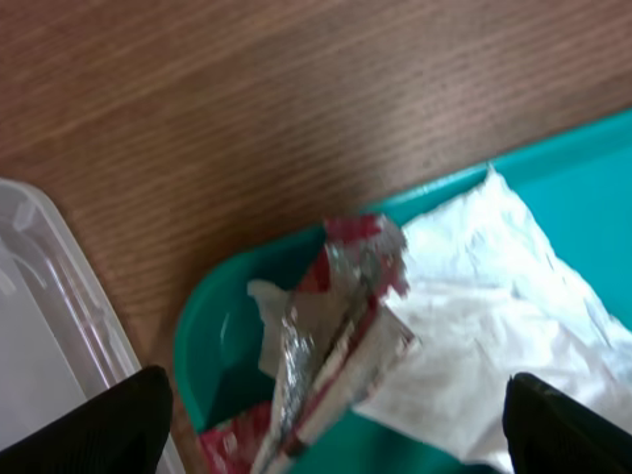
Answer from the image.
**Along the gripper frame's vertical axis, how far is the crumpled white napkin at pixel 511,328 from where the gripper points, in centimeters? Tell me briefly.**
Go 3.1 cm down.

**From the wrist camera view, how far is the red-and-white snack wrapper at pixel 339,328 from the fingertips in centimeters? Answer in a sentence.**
The Euclidean distance from the gripper fingertips to the red-and-white snack wrapper at pixel 339,328 is 2.8 cm.

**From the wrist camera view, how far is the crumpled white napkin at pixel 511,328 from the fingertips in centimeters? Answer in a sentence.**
The Euclidean distance from the gripper fingertips to the crumpled white napkin at pixel 511,328 is 9.6 cm.

